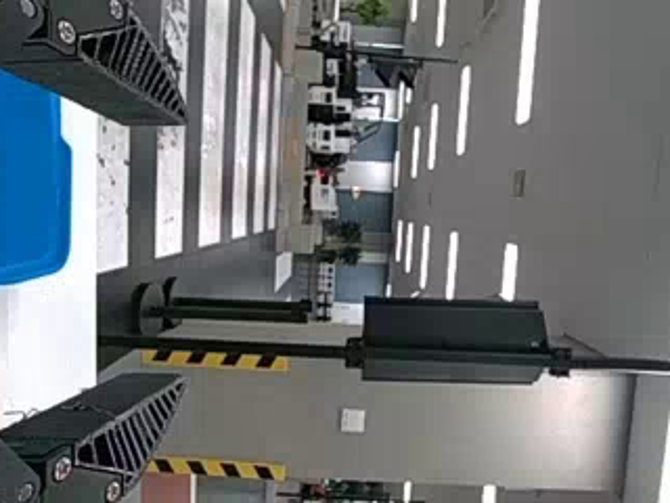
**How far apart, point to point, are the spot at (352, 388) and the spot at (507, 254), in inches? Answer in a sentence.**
The segment joining the spot at (352, 388) and the spot at (507, 254) has a length of 105.4 in.

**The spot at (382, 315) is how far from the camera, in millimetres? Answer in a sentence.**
The z-distance from the camera to the spot at (382, 315) is 1759 mm.

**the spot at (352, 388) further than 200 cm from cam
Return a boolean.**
True

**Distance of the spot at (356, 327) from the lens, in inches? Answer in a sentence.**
From the viewpoint of this photo, the spot at (356, 327) is 119.9 in away.

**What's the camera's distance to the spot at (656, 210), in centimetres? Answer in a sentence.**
The camera sees the spot at (656, 210) at a depth of 232.6 cm.

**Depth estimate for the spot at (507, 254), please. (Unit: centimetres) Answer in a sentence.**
The z-distance from the camera to the spot at (507, 254) is 447.3 cm.

